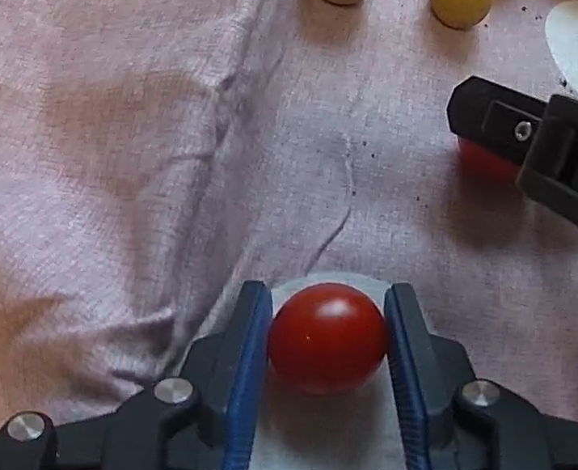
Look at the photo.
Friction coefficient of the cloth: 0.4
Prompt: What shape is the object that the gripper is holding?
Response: round, like a ball

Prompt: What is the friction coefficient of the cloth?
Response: 0.4

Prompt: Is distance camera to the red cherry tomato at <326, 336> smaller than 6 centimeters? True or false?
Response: false

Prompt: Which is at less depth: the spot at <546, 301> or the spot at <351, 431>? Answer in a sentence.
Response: Measured from the camera, the closer of the spot at <546, 301> and the spot at <351, 431> is the spot at <351, 431>.

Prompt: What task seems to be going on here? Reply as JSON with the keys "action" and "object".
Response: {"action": "gripping", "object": "red tomato"}

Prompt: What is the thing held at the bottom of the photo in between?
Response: the two gripper fingers

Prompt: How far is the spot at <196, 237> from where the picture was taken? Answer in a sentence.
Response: Relative to the camera, the spot at <196, 237> sits at a depth of 10.7 centimeters.

